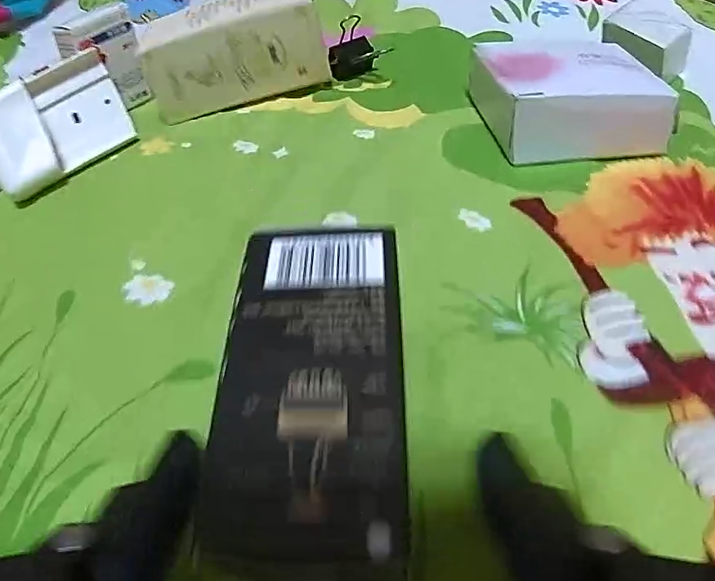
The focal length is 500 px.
> Taking depth into account, what's the distance between point (37, 338) and point (2, 525)?
7.3 centimeters
> Work out whether point (2, 525) or point (282, 78) is the more distant one.
point (282, 78)
> Which is nearer to us in this shot, point (445, 577) or point (176, 160)?
point (445, 577)
> What distance separates point (282, 78) from point (647, 576)?
26.4 centimeters
> How far into the scene is point (647, 576), counting from the camera?
6.2 centimeters
